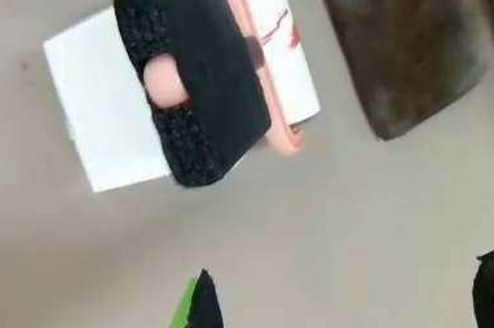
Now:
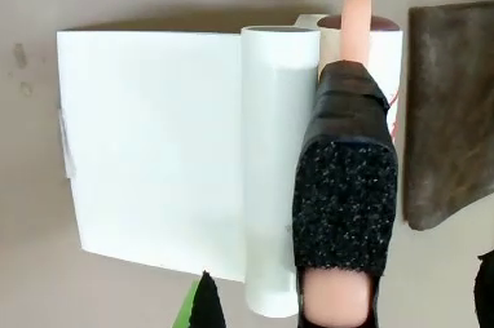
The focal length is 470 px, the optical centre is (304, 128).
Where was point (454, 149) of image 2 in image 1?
[400, 62]
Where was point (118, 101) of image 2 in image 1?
[85, 69]
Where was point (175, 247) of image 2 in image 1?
[144, 158]
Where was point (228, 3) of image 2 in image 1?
out of view
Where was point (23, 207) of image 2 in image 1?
[45, 168]
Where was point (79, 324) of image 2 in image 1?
[106, 259]
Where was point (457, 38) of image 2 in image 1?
out of view
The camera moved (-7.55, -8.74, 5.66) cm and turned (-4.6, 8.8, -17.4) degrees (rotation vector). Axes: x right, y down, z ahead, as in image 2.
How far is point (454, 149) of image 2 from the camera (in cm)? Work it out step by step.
In image 1: (400, 62)
Lens distortion: small
Corrected for the turn = (400, 62) rotated by (4.6, -8.8, 17.4) degrees = (349, 46)
Shift in x = 349 - 454 = -105 px
Pixels from centre = 349 - 304 = 45 px
Depth = (focal length · move right - pixels from centre · move ahead) / shift = (470 · (-7.55) - 45 · 5.66) / (-105) = (-3548.5 - 254.7) / (-105) = -3803.2 / (-105) = 36.2 cm
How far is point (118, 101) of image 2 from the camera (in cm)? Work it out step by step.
In image 1: (85, 69)
Lens distortion: too large to triangulate
Depth by eye ≈ 17.6 cm
